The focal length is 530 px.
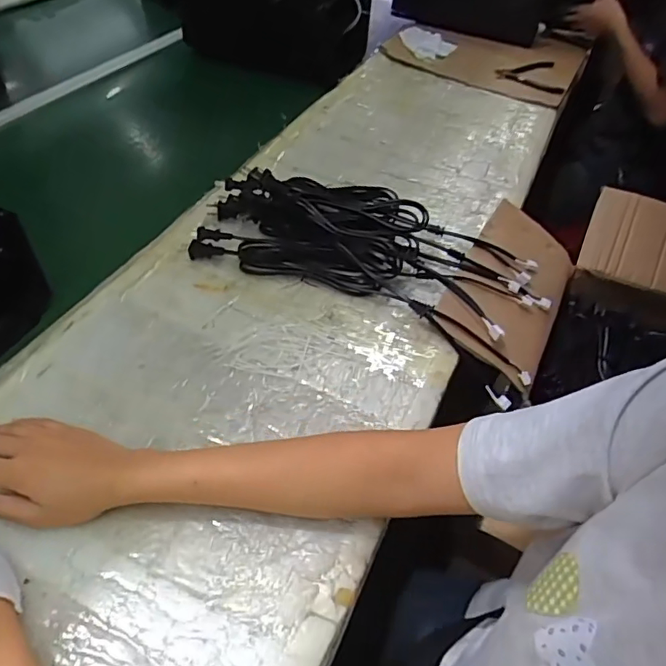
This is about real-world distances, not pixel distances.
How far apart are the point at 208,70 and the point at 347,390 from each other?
83.7cm

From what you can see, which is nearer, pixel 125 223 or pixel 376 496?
pixel 376 496

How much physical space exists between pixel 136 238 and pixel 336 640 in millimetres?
1135

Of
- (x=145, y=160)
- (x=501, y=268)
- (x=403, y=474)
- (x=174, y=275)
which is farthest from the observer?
(x=145, y=160)

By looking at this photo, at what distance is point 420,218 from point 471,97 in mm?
491

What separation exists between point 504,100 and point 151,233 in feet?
2.884

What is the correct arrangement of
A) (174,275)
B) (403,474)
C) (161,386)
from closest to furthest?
(403,474) < (161,386) < (174,275)

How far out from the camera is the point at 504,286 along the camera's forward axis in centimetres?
69.0

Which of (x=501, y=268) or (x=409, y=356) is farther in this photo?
(x=501, y=268)

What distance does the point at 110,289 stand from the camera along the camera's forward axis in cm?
62.5

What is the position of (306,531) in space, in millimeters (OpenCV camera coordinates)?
(-23, 172, 458)

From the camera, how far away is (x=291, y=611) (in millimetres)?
417

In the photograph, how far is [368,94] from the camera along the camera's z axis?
1012 mm

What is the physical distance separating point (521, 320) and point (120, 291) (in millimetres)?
502

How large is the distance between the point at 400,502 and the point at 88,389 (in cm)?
32.7

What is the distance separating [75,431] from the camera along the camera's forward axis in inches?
18.58

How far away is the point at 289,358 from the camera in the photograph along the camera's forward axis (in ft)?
1.918

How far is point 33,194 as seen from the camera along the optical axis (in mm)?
1116

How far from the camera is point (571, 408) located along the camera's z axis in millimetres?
344

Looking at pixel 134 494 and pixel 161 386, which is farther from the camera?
pixel 161 386

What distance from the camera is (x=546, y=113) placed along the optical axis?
107.4cm

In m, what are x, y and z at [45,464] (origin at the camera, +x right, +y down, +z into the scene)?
(-0.241, 0.110, 0.442)

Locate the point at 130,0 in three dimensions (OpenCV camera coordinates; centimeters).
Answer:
(-52.8, -86.7, 137.5)
